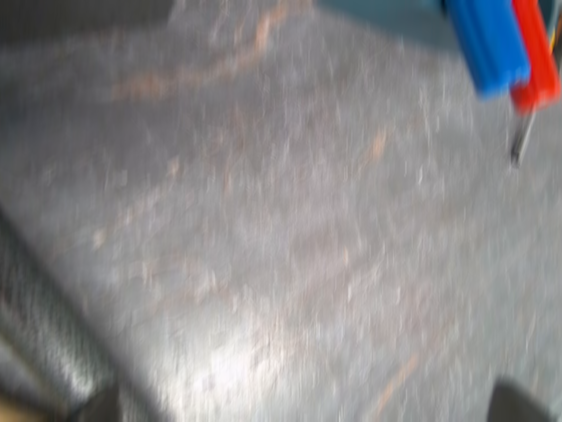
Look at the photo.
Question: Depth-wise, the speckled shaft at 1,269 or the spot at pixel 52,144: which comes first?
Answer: the speckled shaft at 1,269

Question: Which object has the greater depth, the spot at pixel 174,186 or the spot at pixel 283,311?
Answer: the spot at pixel 283,311

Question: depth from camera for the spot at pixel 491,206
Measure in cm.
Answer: about 36.5cm

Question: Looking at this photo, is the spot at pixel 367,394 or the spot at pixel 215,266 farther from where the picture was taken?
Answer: the spot at pixel 367,394

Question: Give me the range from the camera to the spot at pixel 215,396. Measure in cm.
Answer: about 21.1cm

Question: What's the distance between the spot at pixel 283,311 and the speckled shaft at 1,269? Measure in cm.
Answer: about 14.8cm

